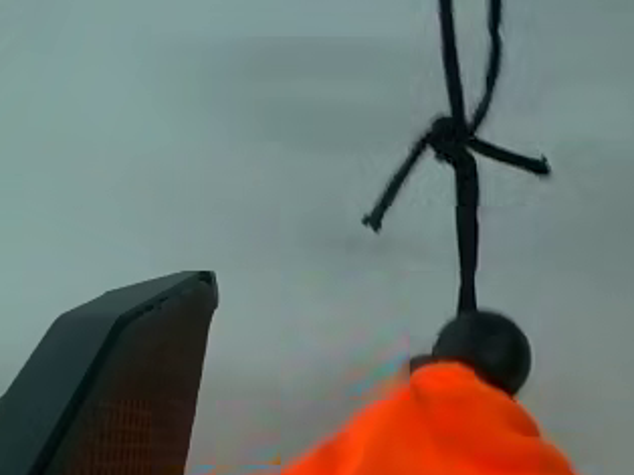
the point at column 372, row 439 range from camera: 14.5 centimeters
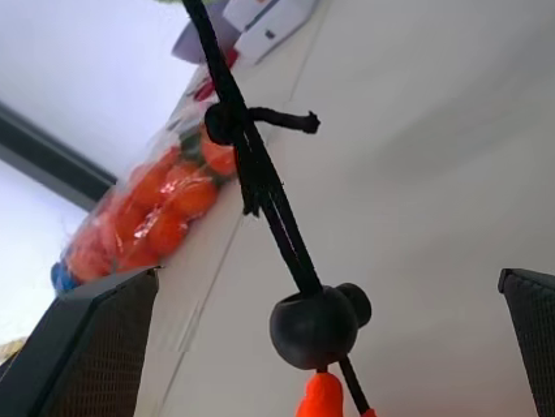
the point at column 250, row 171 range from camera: 10.7 centimeters
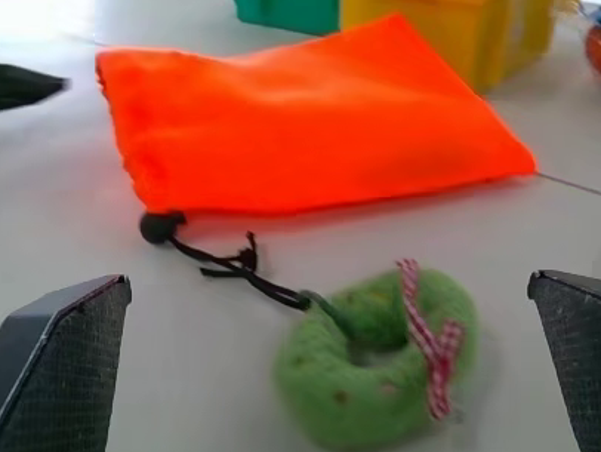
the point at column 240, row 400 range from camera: 17.9 centimeters
